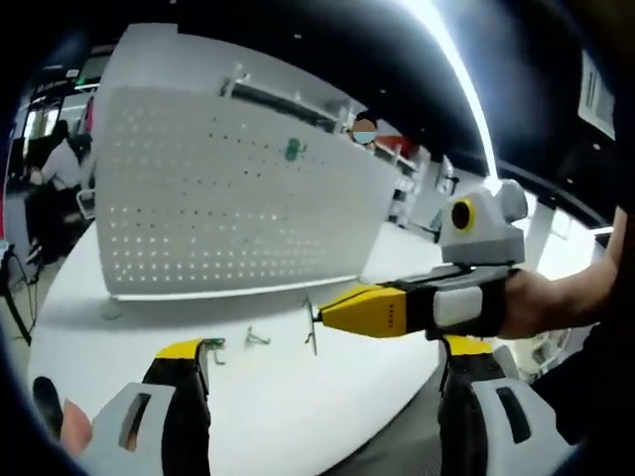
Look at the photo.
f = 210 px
How far does the camera sit from the tall white perforated mounting plate at (219, 198)?
It's roughly 12.7 in from the lens.

From the spot at pixel (390, 139), how far is the tall white perforated mounting plate at (219, 198)?
Roughly 159.5 in in a straight line.

depth from camera for the spot at pixel (268, 68)
Around 82.3 in.

farther from camera: the spot at pixel (390, 139) or the spot at pixel (255, 81)?
My answer is the spot at pixel (390, 139).

Which has the lower depth value, the spot at pixel (163, 219) or the spot at pixel (249, 401)?
It's the spot at pixel (249, 401).

How far does the camera sit from the spot at pixel (236, 162)?
Somewhere near 12.3 in.

